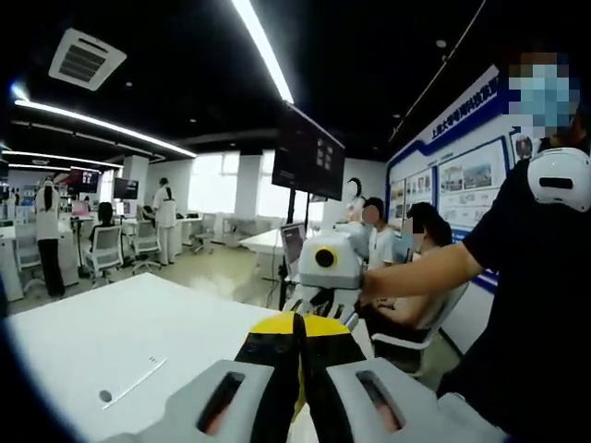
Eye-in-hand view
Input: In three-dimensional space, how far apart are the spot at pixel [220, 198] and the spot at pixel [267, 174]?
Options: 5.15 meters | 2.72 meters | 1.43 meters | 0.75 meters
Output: 1.43 meters
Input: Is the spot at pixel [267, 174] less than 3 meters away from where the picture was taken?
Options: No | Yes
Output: No
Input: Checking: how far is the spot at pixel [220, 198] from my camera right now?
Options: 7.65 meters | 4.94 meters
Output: 4.94 meters
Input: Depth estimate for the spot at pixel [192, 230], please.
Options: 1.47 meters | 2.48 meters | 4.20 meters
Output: 4.20 meters
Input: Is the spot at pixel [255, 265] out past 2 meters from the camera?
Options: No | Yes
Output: Yes
